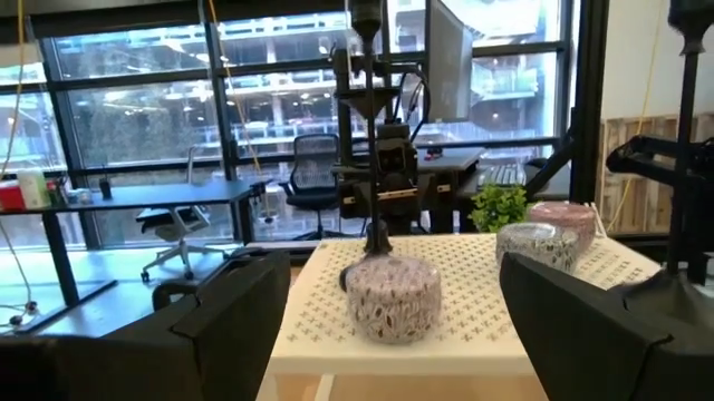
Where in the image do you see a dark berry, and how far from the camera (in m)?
No dark berry in view, so I can't say.
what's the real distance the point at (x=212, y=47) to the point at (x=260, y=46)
Straight line: 0.42 meters.
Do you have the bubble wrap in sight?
nope
